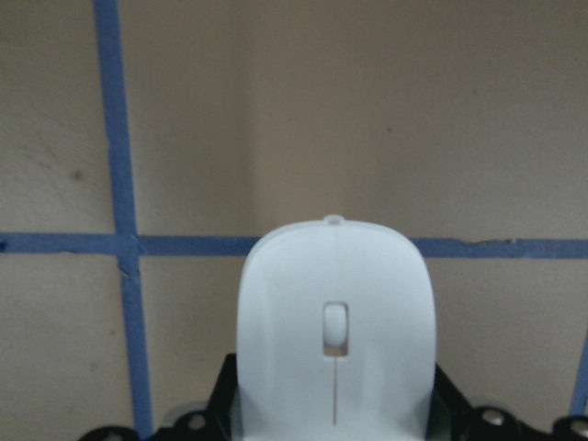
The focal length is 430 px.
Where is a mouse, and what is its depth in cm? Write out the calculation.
Position in the image: (335, 312)
Edges: (237, 327), (435, 327)
Size in pixels = 435 - 237 = 198 px
True size ≈ 5.9 cm
Distance from the camera = focal length · true size / size in pixels = 430 · 5.9 / 198 = 12.8 cm
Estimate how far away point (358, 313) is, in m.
0.126
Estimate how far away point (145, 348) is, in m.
0.216
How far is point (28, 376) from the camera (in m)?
0.217
